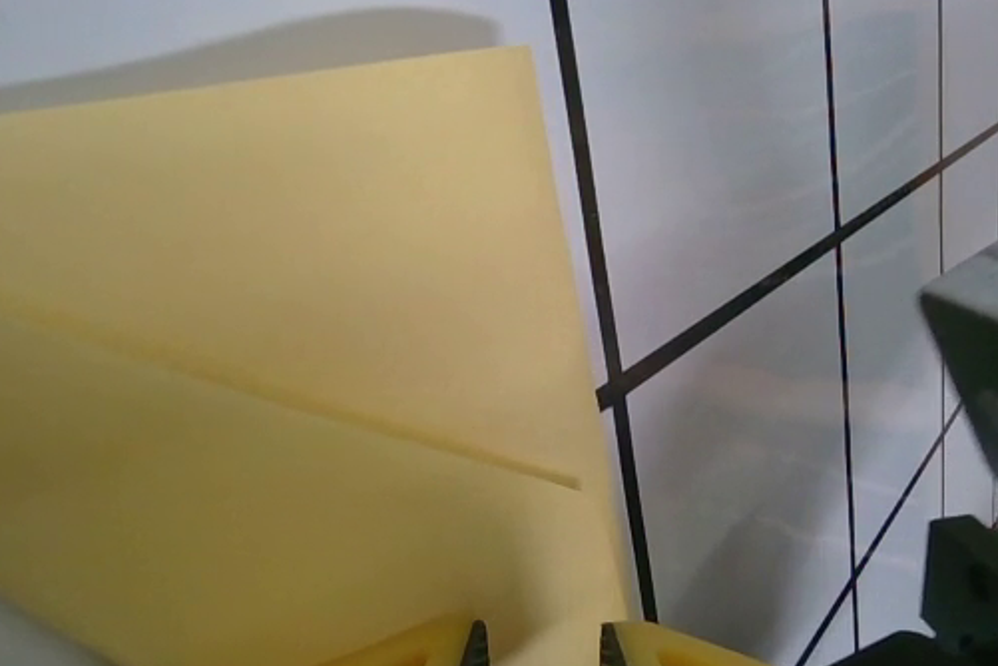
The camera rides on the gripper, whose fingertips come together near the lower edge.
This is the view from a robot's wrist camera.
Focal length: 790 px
The up/down offset of the yellow paper at [259, 387] from the tool axis, in the gripper's frame, is 3.7 cm up.
To center on the yellow paper at [259, 387], the arm must translate left.
The distance from the camera to the yellow paper at [259, 387] is 7.6 cm.
